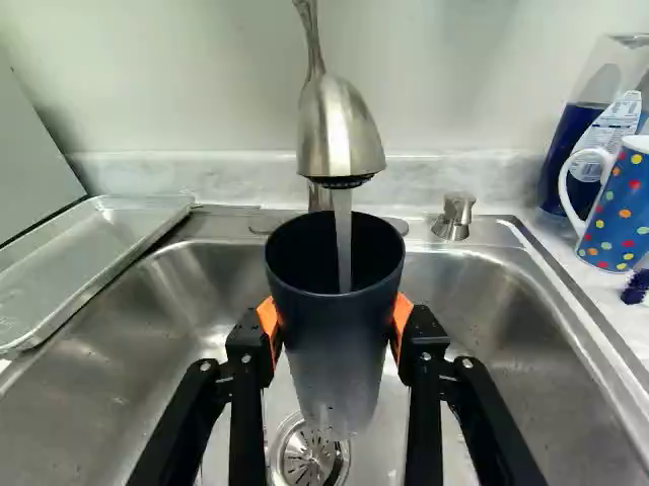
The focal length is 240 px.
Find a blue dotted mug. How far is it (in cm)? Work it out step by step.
Position in the image: (614, 235)
Edge pixels: (603, 149), (603, 269)
Size in pixels = 269 - 149 = 120 px
True size ≈ 14.8 cm
Depth = focal length · true size / size in pixels = 240 · 14.8 / 120 = 29.6 cm
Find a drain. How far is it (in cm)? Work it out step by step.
Position in the image: (305, 460)
Edge pixels: (271, 449), (349, 449)
Size in pixels = 349 - 271 = 78 px
True size ≈ 11.4 cm
Depth = focal length · true size / size in pixels = 240 · 11.4 / 78 = 35.1 cm
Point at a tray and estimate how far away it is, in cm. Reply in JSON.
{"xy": [57, 265], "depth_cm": 35.6}
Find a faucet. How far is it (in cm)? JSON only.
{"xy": [451, 223], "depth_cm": 36.5}
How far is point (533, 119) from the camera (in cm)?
37.3
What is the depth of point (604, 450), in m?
0.190
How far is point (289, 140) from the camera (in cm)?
43.0
